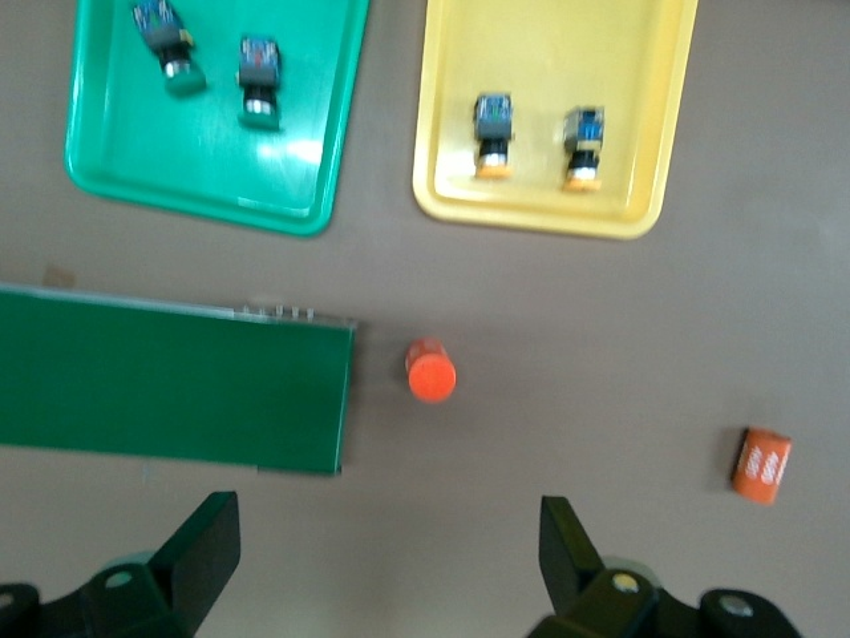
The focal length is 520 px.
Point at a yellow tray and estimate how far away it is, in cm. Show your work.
Pixel: (559, 53)
Edge pixels: (420, 97), (674, 121)
Apparent size = sqrt((674 - 420)^2 + (121 - 97)^2) = 255 px
True size ≈ 26.3 cm
Depth = focal length * true size / apparent size = 520 * 26.3 / 255 = 53.6 cm
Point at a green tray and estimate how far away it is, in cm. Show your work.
Pixel: (149, 146)
Edge pixels: (70, 93), (347, 119)
Apparent size = sqrt((347 - 70)^2 + (119 - 93)^2) = 278 px
True size ≈ 25.6 cm
Depth = focal length * true size / apparent size = 520 * 25.6 / 278 = 47.9 cm
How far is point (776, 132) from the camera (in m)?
0.564
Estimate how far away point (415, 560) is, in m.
0.615
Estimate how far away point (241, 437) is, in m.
0.497
